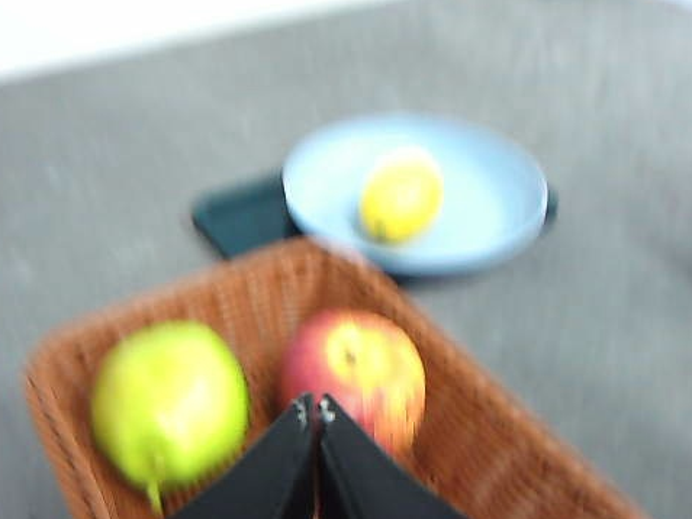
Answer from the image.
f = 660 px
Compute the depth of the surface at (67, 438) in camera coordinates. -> It's 283 millimetres away.
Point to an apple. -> (353, 366)
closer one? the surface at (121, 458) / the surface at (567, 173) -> the surface at (121, 458)
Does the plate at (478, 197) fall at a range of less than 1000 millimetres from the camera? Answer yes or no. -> yes
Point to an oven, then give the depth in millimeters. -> I can't see the oven here.
